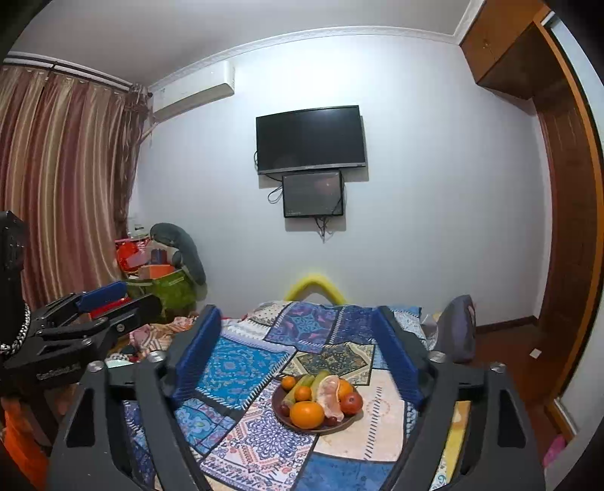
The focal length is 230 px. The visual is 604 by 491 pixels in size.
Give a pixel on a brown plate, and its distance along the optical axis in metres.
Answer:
(315,430), 0.350 metres

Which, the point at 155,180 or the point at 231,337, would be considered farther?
the point at 155,180

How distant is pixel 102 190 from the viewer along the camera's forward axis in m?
1.38

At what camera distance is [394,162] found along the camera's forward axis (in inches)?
54.13

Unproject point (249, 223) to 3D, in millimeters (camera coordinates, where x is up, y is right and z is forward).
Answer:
(197, -333, 1675)

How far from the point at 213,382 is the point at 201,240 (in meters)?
1.46

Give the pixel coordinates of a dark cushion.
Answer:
(459, 329)

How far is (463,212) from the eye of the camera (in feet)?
4.28

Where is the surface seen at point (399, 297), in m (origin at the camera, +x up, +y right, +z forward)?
(-0.333, 0.733, 1.511)

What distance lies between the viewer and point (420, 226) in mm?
1400

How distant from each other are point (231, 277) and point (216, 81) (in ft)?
5.21

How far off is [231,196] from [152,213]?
87.7cm

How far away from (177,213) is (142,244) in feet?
1.42

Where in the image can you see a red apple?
(352,403)

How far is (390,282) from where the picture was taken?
151.0 centimetres

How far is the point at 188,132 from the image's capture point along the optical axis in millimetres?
1683

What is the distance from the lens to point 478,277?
4.396ft

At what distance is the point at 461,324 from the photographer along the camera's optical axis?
118.6cm

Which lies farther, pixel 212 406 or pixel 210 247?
pixel 210 247
